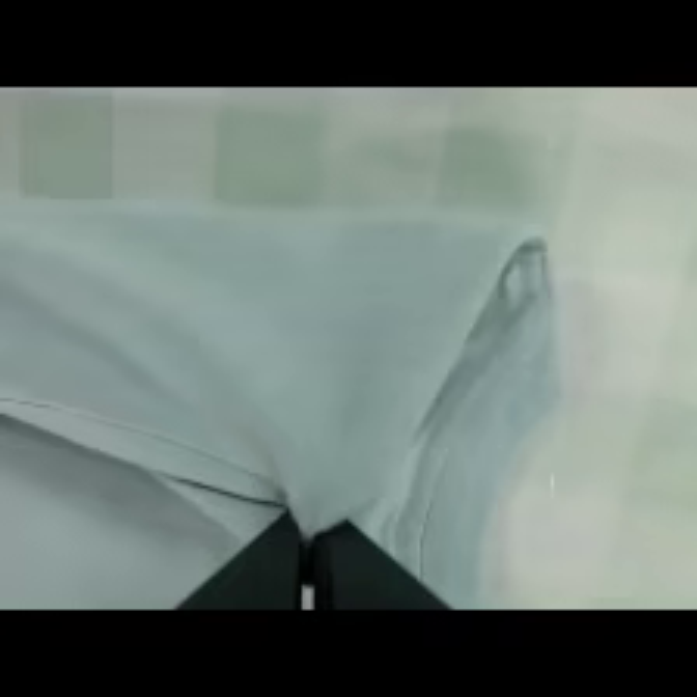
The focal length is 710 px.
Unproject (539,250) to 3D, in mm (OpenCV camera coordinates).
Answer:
(76, -44, 227)

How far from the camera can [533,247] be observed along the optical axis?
0.745 feet

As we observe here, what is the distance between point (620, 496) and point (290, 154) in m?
0.163

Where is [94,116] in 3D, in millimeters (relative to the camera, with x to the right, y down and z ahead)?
(-73, -96, 252)

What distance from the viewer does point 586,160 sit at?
0.218 meters

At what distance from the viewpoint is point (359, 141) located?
0.233m

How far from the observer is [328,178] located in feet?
0.782

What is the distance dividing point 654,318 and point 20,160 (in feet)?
0.747

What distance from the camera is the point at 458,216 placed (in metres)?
0.231

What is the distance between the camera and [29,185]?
0.266 m

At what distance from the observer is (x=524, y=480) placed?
0.836ft

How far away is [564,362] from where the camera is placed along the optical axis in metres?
0.238

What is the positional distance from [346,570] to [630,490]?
14.1 centimetres

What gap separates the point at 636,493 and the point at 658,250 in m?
0.082

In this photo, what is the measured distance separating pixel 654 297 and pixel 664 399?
0.034 m

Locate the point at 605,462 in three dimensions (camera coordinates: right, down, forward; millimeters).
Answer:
(104, 26, 245)

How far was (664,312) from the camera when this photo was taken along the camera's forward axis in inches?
8.86
